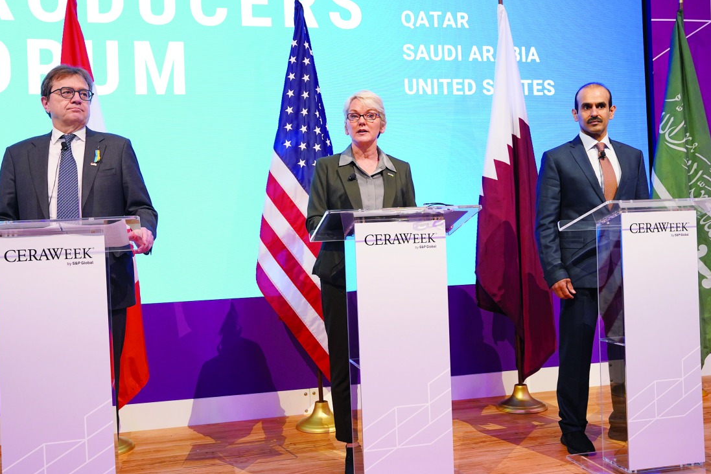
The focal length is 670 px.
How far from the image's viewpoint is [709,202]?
2.96 metres

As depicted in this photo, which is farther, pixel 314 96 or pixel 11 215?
pixel 314 96

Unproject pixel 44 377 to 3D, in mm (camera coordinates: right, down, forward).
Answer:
(-996, 451, 2140)

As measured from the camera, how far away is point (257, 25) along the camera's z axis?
4.27 metres

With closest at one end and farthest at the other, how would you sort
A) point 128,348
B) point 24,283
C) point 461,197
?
point 24,283, point 128,348, point 461,197

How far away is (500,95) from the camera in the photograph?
168 inches

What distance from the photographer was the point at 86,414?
2167mm

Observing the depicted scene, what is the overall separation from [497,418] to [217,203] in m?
2.16

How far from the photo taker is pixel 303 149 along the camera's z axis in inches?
156

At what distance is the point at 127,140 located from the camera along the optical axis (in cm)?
291

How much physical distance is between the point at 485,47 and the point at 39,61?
9.34ft

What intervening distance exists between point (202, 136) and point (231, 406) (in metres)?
1.70

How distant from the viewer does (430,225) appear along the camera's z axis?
249 cm

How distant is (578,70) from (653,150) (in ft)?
2.65

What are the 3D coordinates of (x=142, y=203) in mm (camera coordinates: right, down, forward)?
(-904, -142, 2847)

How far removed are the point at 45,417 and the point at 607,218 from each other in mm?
2297

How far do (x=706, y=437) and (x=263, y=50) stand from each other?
3.35 metres

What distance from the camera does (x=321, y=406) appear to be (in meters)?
4.04

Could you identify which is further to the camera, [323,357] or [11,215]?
[323,357]

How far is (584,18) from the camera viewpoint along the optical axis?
4.78m

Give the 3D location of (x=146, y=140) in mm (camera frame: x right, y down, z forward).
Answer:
(-1279, -588, 4085)

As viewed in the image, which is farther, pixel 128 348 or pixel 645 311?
pixel 128 348

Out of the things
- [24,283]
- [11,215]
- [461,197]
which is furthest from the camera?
[461,197]
